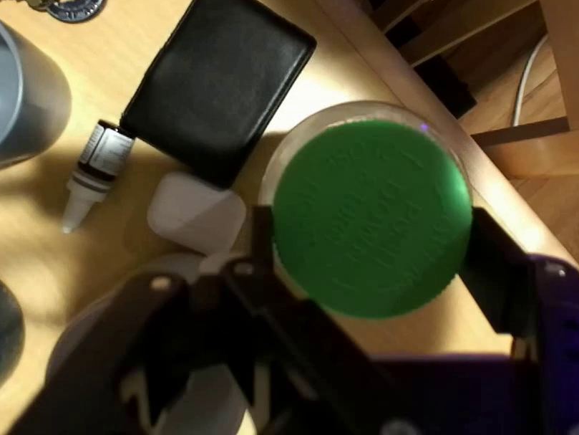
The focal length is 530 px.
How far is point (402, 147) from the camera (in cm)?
15.4
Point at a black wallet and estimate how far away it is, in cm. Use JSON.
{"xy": [232, 57], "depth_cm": 32.2}
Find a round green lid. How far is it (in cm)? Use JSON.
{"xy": [373, 208], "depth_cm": 15.7}
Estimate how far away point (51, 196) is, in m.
0.347
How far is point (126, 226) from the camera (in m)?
0.349
